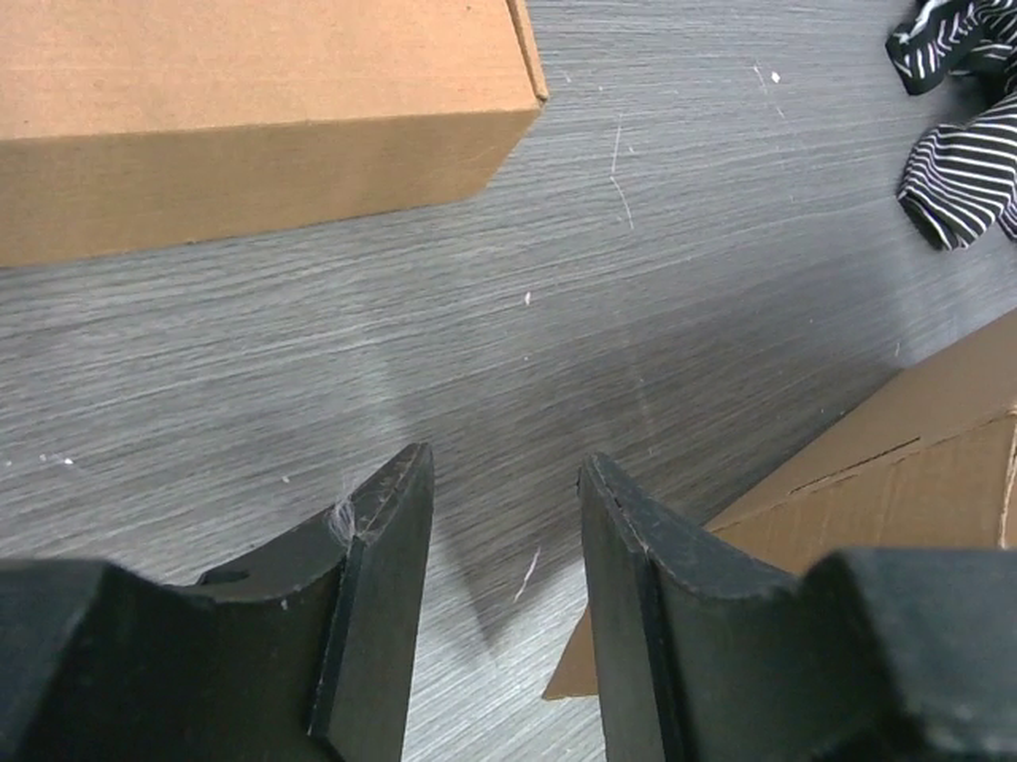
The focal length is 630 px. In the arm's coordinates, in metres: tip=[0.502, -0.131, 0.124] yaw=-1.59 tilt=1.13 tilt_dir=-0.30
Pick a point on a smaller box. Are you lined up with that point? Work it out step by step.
Smaller box: at (239, 126)
Going straight down, the gripper lands at: (361, 466)
Gap right in the picture ≈ -0.061 m
Gap up in the picture ≈ 0.088 m
Picture right, in the arm's axes = (cos(yaw), sin(yaw)) = (cos(-1.59), sin(-1.59)) = (-0.019, -1.000)
Picture up, in the arm's axes = (-sin(yaw), cos(yaw)) = (1.000, -0.019)
Move = gap right * picture right + gap up * picture up = -0.061 * (-0.019, -1.000) + 0.088 * (1.000, -0.019) = (0.089, 0.059) m
Target = tip + move = (0.502, -0.131) + (0.089, 0.059) = (0.591, -0.072) m
Distance to move = sqrt(0.089^2 + 0.059^2) = 0.107 m
Lined up (within 0.02 m)? 0.107 >= 0.02, so no
